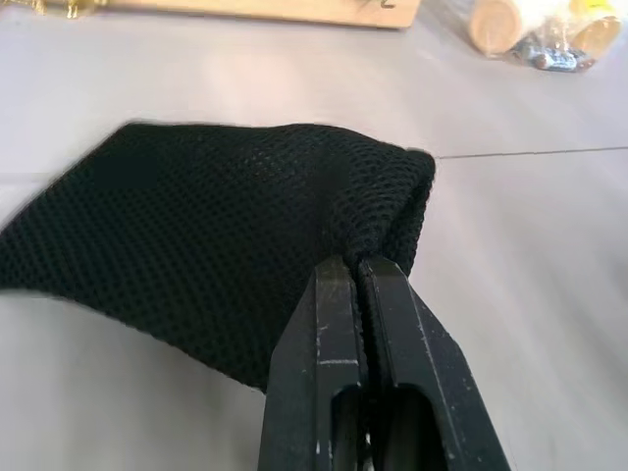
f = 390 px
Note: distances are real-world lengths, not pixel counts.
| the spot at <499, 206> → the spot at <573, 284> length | 2.3 inches |
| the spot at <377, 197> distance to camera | 3.9 inches |
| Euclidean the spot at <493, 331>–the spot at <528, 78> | 11.8 inches |
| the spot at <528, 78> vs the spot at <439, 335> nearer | the spot at <439, 335> |
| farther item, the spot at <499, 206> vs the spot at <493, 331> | the spot at <499, 206> |
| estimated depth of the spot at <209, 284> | 4.6 inches |
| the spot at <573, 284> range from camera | 8.1 inches |
